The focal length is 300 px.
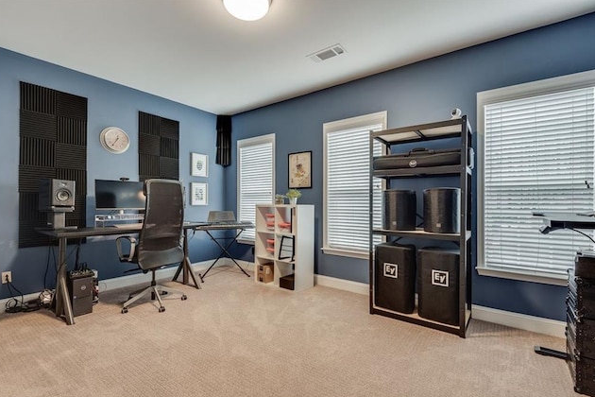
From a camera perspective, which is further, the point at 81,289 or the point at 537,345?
the point at 81,289

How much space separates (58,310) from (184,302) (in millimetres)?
1152

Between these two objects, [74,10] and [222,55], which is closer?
[74,10]

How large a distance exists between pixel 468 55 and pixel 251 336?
131 inches

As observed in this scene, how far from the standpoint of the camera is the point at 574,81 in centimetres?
243

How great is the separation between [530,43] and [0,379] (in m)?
4.74

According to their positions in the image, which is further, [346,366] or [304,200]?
[304,200]

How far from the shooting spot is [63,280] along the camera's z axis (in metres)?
2.82

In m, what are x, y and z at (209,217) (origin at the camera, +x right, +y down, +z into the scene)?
(-1.39, 0.30, 4.62)

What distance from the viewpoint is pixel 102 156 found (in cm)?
373

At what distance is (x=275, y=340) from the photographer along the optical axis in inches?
94.2

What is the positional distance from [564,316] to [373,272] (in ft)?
5.12

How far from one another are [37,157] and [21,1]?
1581 millimetres

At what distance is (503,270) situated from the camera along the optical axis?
107 inches

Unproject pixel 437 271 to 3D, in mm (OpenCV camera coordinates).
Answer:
(1232, 644, 2601)

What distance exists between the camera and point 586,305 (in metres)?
1.80

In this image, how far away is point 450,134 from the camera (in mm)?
2978

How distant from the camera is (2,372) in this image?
191 centimetres

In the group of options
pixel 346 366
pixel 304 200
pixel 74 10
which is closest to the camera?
pixel 346 366

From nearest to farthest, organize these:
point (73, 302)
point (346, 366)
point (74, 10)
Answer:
point (346, 366), point (74, 10), point (73, 302)

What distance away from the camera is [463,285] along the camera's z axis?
96.8 inches

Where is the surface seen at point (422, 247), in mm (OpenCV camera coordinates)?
(1321, 514, 3125)

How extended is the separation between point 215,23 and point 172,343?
268 centimetres
